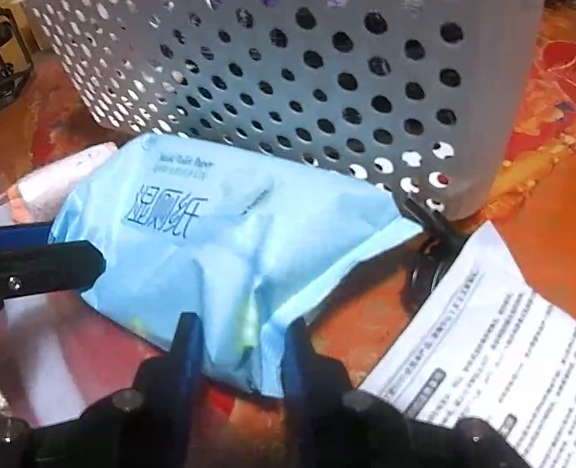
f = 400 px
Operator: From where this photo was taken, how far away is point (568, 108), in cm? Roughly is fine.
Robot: 22 cm.
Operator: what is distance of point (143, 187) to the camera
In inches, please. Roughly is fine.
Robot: 6 in.
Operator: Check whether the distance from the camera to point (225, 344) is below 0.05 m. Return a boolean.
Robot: False
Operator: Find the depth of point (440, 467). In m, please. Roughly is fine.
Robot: 0.06 m.
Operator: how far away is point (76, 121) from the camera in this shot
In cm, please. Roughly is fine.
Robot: 29 cm.
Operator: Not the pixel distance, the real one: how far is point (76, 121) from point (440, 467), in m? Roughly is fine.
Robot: 0.34 m.
